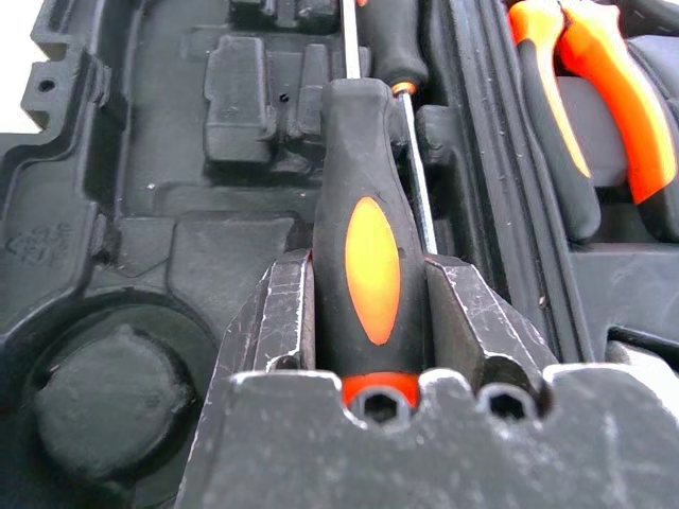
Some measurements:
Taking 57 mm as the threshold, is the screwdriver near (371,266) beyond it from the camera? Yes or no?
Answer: Yes.
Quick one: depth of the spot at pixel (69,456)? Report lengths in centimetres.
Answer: 9.3
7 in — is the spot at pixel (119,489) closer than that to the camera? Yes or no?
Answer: Yes.
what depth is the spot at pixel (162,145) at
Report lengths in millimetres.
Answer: 143
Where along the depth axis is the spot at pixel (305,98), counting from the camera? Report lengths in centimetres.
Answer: 13.6
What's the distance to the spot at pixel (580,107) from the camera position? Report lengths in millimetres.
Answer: 152
